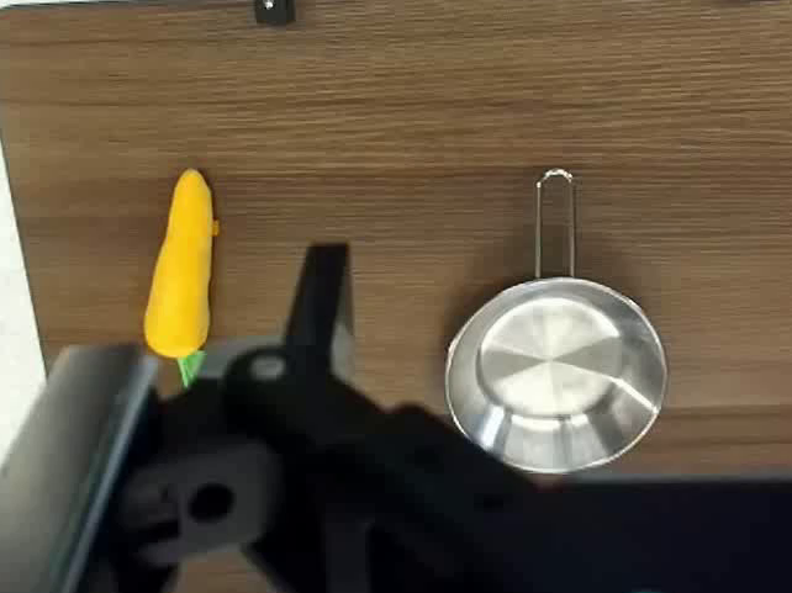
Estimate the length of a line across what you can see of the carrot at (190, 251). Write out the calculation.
Physical size ~ 10.6 cm
Edge pixels: (168, 359), (206, 180)
Apparent size = sqrt((206 - 168)**2 + (359 - 180)**2) = 183 px
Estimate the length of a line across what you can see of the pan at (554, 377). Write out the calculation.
Physical size ~ 11.8 cm
Edge pixels: (495, 295), (667, 385)
Apparent size = sqrt((667 - 495)**2 + (385 - 295)**2) = 194 px
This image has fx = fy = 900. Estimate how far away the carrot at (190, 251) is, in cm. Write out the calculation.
Depth = focal length * physical size / apparent size = 900 * 10.6 / 183 = 52.1 cm
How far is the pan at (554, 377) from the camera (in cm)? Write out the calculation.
Depth = focal length * physical size / apparent size = 900 * 11.8 / 194 = 54.7 cm
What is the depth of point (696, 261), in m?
0.57
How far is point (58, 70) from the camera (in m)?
0.52
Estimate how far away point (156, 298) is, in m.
0.52
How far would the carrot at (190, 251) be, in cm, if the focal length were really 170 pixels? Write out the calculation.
Depth = focal length * physical size / apparent size = 170 * 10.6 / 183 = 9.8 cm
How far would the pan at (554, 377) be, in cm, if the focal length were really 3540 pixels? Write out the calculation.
Depth = focal length * physical size / apparent size = 3540 * 11.8 / 194 = 215.3 cm
